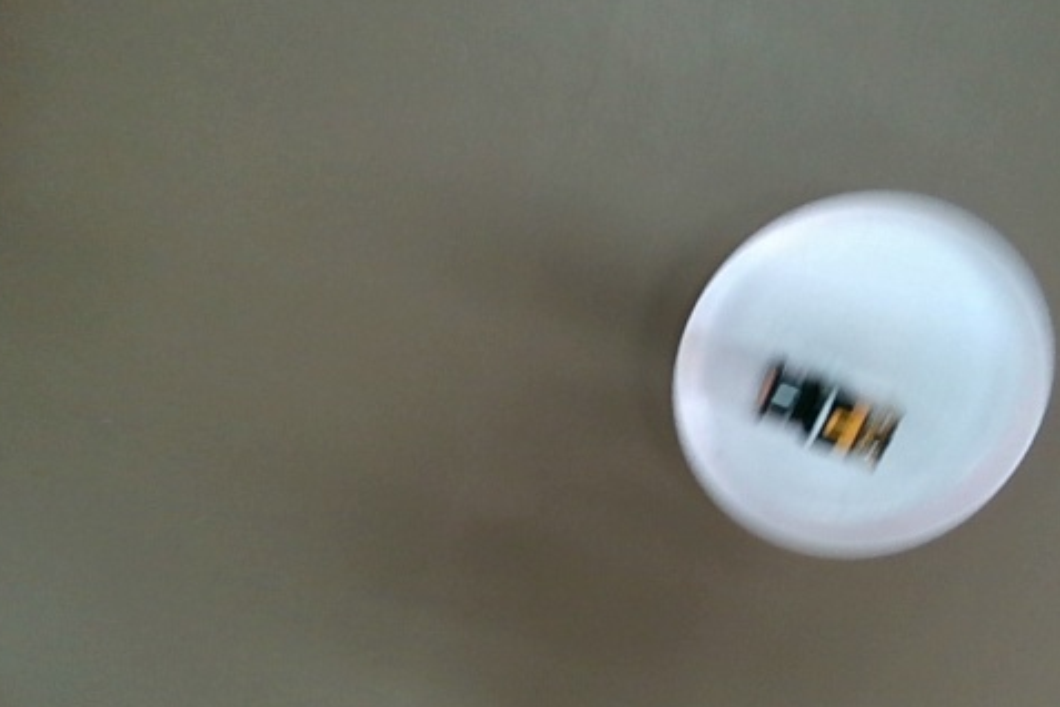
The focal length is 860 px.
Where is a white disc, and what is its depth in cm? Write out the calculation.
Location: (890, 296)
Opposite edges: (676, 375), (1052, 375)
Apparent span = 1052 - 676 = 376 px
Actual span ≈ 18.6 cm
Depth = focal length × actual span / apparent span = 860 × 18.6 / 376 = 42.5 cm
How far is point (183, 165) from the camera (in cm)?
44.9
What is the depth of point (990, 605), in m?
0.487
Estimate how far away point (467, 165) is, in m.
0.434
